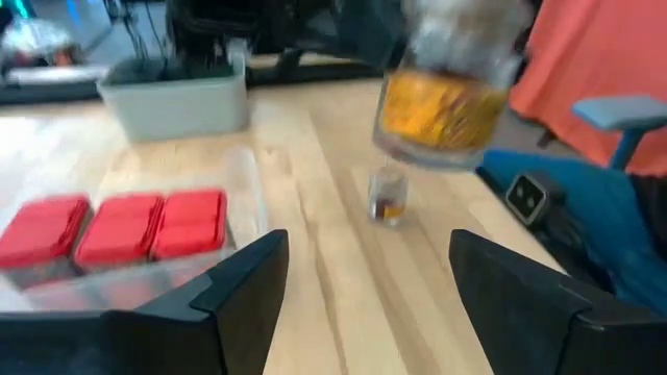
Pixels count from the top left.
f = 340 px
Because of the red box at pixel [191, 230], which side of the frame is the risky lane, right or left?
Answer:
left
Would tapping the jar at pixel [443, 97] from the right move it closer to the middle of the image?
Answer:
yes
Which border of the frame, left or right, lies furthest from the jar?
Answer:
left
